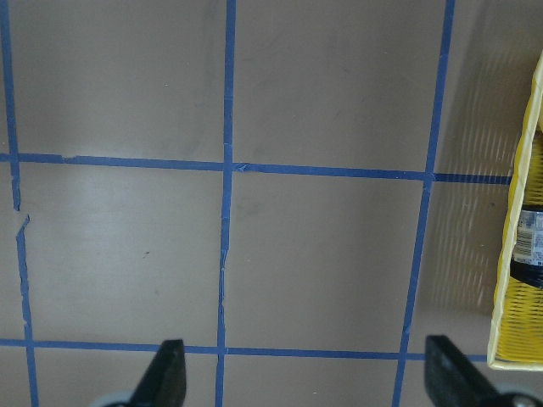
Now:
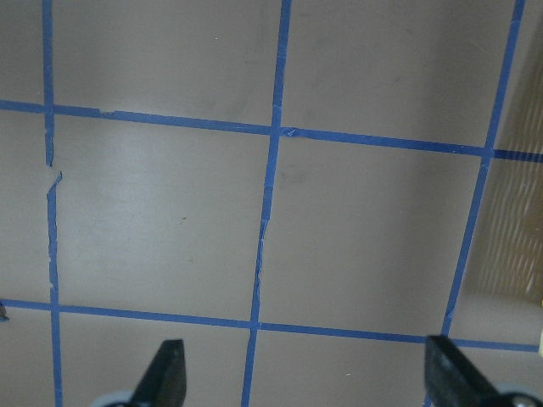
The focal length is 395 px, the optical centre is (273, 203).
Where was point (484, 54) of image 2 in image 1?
[417, 87]
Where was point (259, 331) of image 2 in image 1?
[226, 356]
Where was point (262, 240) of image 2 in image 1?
[223, 269]
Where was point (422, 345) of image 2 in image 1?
[384, 360]
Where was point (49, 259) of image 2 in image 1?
[22, 298]
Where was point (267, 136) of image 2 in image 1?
[221, 172]
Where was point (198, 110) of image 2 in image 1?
[154, 151]
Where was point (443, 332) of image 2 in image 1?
[401, 346]
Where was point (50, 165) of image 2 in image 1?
[18, 209]
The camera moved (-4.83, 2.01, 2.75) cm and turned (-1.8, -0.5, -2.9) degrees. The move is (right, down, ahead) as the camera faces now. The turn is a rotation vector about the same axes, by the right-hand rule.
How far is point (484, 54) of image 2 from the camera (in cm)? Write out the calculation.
In image 1: (417, 87)
Lens distortion: small
Corrected for the turn = (417, 87) rotated by (1.8, 0.5, 2.9) degrees = (428, 81)
Parallax in x = 428 - 484 = -56 px
Pixels from centre = 428 - 273 = 155 px
Depth = (focal length * move right - pixels from centre * move ahead) / parallax = (395 * (-4.83) - 155 * 2.75) / (-56) = (-1907.85 - 426.25) / (-56) = -2334.1 / (-56) = 41.7 cm
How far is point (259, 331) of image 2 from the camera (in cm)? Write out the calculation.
In image 1: (226, 356)
Lens distortion: small
Corrected for the turn = (226, 356) rotated by (1.8, 0.5, 2.9) degrees = (223, 339)
Parallax in x = 223 - 259 = -36 px
Pixels from centre = 223 - 273 = -50 px
Depth = (focal length * move right - pixels from centre * move ahead) / parallax = (395 * (-4.83) - (-50) * 2.75) / (-36) = (-1907.85 - (-137.5)) / (-36) = -1770.35 / (-36) = 49.2 cm
